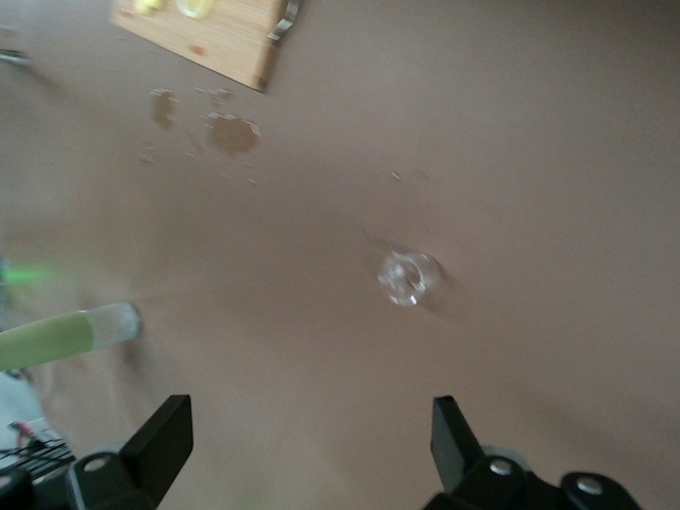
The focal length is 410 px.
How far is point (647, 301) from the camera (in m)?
0.36
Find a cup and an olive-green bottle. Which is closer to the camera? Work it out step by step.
Cup: at (410, 276), depth: about 47.3 cm
Olive-green bottle: at (65, 336), depth: about 64.3 cm
Depths: 47.3 < 64.3
Closer to the camera: cup
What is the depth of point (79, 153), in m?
0.79
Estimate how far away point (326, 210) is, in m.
0.52
